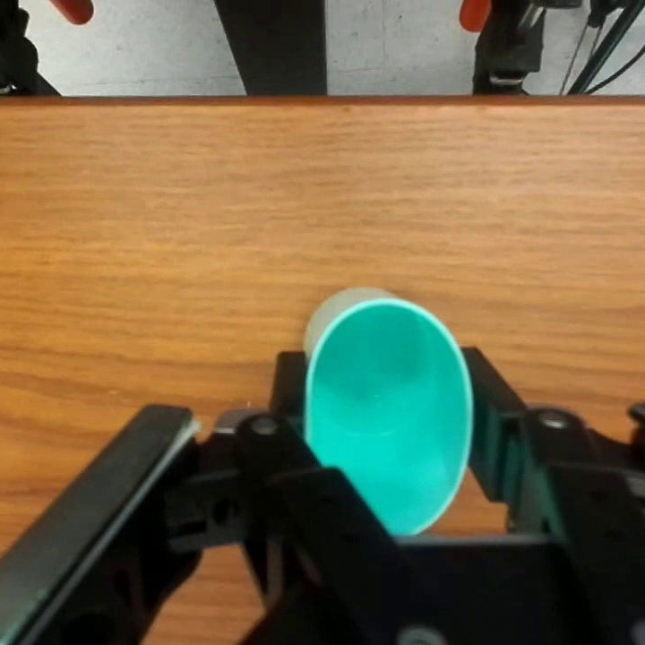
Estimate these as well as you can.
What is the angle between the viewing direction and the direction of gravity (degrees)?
Approx. 2 deg

